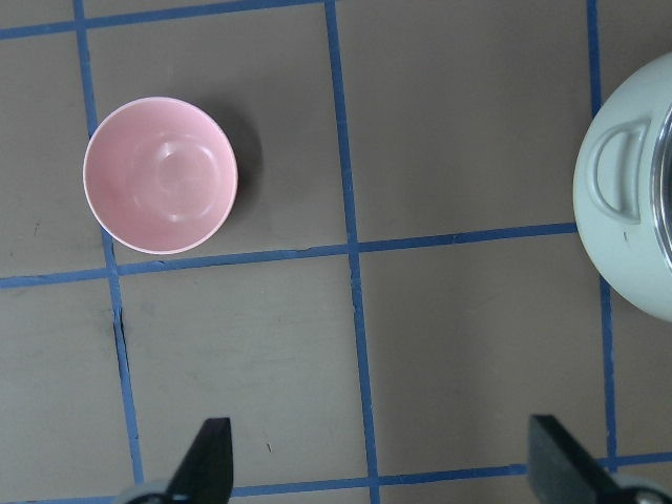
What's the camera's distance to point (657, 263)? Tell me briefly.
That's 0.363 meters.
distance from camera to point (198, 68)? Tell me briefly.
It's about 0.467 meters away.
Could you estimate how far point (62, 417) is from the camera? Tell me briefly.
That's 0.498 meters.
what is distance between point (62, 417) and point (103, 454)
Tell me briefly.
That's roughly 0.056 meters.
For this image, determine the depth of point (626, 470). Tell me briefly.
Close to 0.485 meters.
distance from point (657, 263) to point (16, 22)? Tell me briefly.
Just about 0.608 meters.
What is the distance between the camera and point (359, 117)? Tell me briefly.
0.466 meters, roughly.
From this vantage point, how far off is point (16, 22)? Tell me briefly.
Around 0.468 meters.
